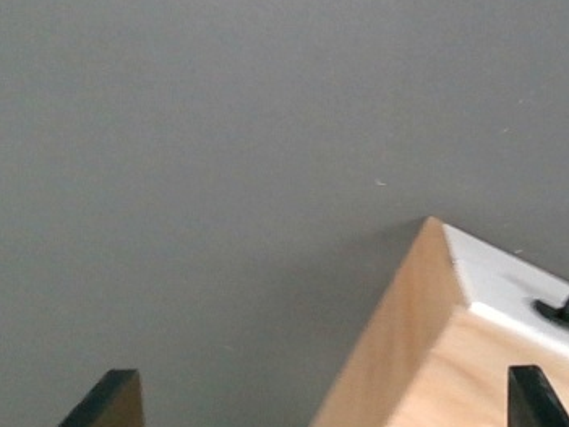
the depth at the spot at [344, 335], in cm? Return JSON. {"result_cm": 63.0}
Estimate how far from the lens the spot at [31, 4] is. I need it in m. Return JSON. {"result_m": 0.582}
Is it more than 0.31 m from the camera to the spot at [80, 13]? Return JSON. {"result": true}
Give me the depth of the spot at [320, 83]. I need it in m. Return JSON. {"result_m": 0.564}
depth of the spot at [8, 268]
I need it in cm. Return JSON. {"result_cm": 66.1}
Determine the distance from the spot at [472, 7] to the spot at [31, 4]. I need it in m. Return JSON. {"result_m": 0.393}
